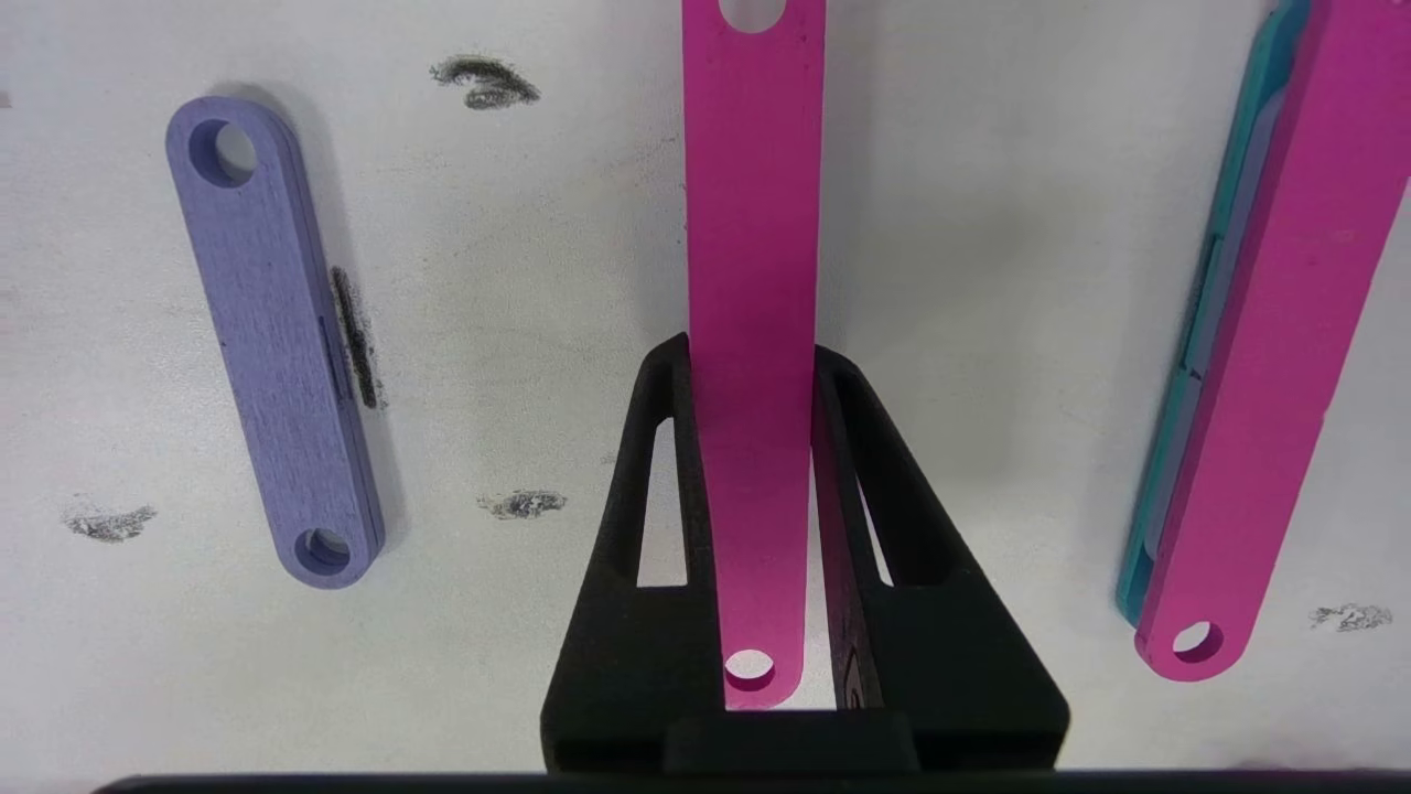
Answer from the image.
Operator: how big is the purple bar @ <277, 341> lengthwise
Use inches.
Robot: 3.4
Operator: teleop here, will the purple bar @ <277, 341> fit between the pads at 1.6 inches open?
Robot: yep
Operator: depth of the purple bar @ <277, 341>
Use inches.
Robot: 4.8
